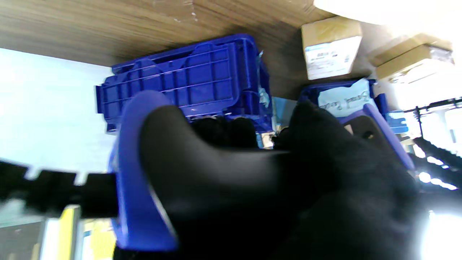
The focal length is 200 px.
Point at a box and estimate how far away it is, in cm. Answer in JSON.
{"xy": [332, 34], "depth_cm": 28.9}
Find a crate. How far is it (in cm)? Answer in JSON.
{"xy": [209, 74], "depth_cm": 28.2}
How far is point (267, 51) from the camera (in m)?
0.381
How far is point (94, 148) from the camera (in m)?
0.430
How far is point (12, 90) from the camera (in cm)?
36.1
